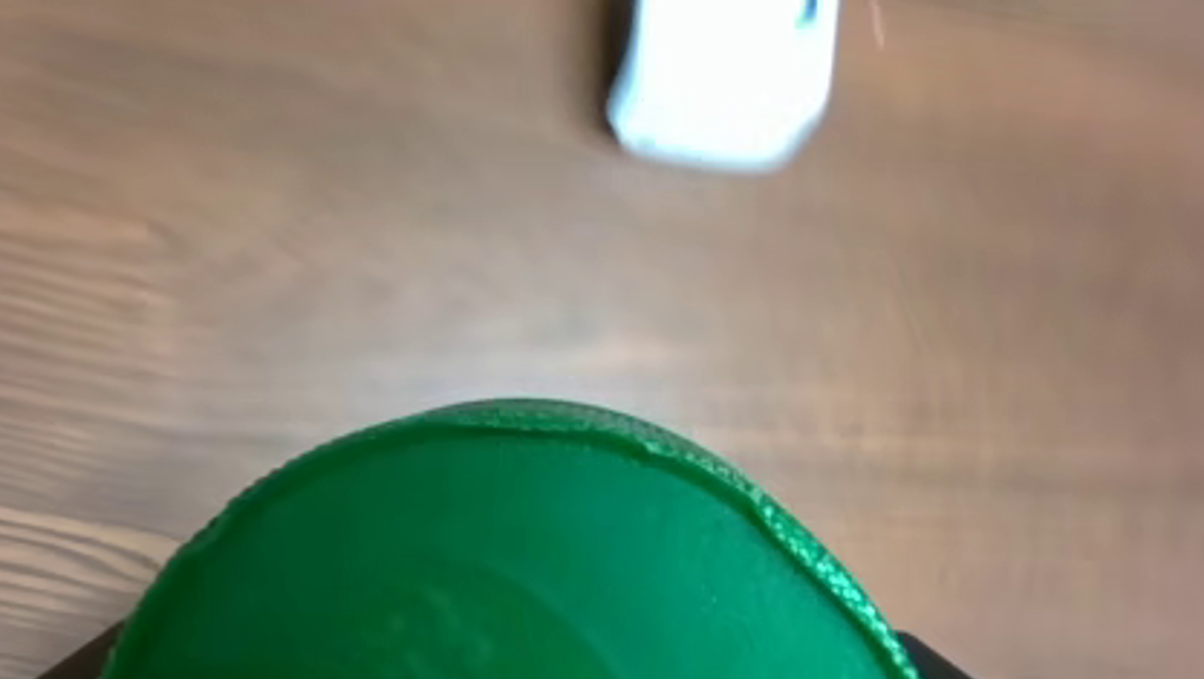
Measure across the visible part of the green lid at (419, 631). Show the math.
True span ≈ 5.8 cm
Edges: (125, 631), (887, 631)
Span in pixels = 887 - 125 = 762 px
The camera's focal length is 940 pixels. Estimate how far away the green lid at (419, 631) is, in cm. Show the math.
Distance from the camera = focal length * true span / span in pixels = 940 * 5.8 / 762 = 7.2 cm
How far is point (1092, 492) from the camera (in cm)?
46.5
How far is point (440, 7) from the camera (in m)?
0.455
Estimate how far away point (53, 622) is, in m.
0.342
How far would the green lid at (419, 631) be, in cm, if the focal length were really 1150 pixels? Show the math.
Distance from the camera = focal length * true span / span in pixels = 1150 * 5.8 / 762 = 8.8 cm
